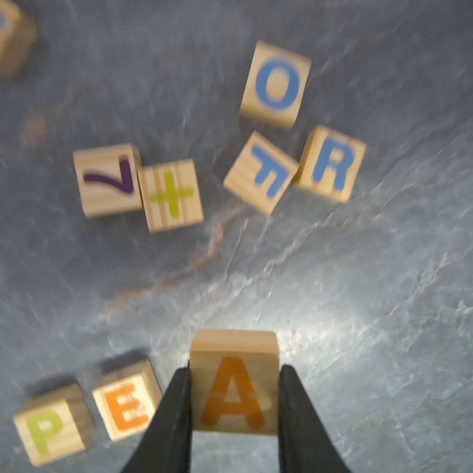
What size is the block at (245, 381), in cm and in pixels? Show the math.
Real size ≈ 2.7 cm
Endpoints: (191, 380), (278, 383)
Size in pixels = sqrt((278 - 191)^2 + (383 - 380)^2) = 87 px
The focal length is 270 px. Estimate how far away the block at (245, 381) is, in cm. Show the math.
Distance = focal length * real size / size in pixels = 270 * 2.7 / 87 = 8.4 cm
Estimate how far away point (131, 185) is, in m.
0.135
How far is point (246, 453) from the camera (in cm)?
16.7
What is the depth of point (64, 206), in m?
0.148
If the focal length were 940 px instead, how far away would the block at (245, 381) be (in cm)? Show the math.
Distance = focal length * real size / size in pixels = 940 * 2.7 / 87 = 29.2 cm
